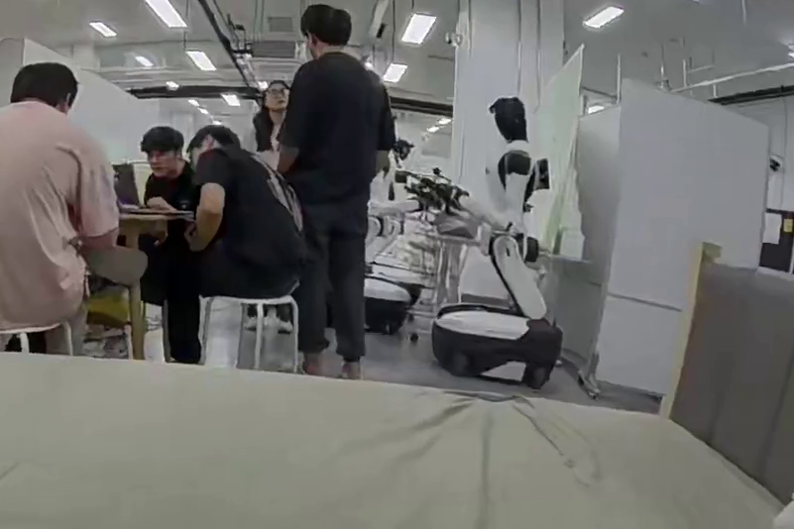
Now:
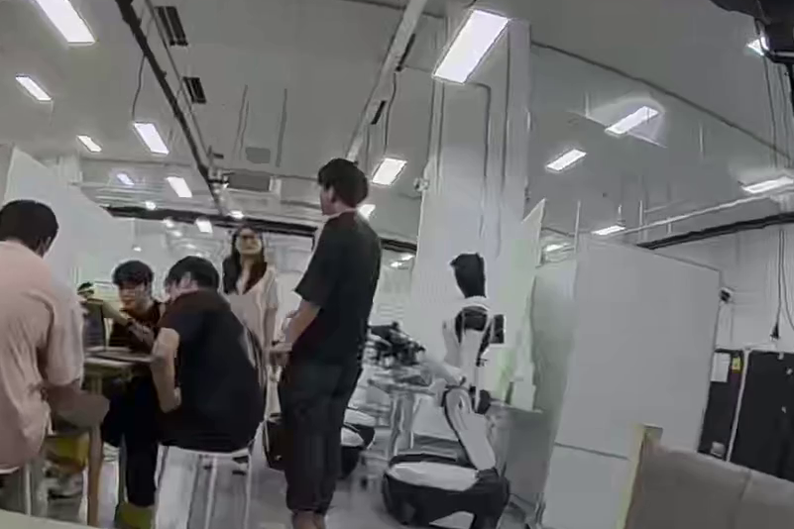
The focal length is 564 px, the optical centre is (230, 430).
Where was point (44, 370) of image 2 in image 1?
[76, 224]
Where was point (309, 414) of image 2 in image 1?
[347, 249]
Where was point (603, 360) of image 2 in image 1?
[652, 208]
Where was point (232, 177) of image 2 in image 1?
[255, 47]
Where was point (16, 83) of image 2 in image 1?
out of view
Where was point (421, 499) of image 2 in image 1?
[472, 349]
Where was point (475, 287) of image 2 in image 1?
[516, 132]
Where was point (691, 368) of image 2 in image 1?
[742, 221]
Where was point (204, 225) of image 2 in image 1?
[231, 99]
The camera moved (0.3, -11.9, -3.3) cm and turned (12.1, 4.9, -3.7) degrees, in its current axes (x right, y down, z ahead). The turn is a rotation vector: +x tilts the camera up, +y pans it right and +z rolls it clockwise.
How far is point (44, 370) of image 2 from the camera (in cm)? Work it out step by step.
Match in image 1: (76, 224)
Lens distortion: too large to triangulate
Depth ≈ 159.6 cm
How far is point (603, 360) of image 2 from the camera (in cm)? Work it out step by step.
Match in image 1: (652, 208)
Lens distortion: too large to triangulate
Depth ≈ 269.9 cm
